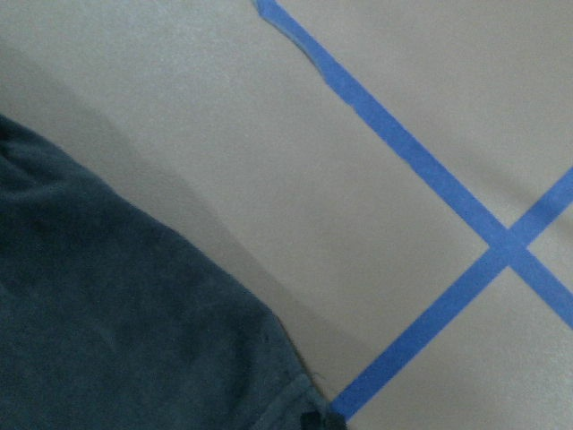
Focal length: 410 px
The camera sees the point at (46, 298) at a depth of one hundred sixty-nine millimetres.
Looking through the camera, the point at (518, 330) is about one hundred sixty-six millimetres away.
The point at (267, 341) lies at a distance from the point at (203, 251) of about forty-six millimetres.
The point at (346, 316) lies at a distance from the point at (518, 330) of about sixty-nine millimetres.
Relative to the camera, the point at (109, 365) sits at a depth of one hundred sixty-seven millimetres.
Measured point to point, the point at (109, 365) and the point at (46, 298) are thirty-eight millimetres apart.
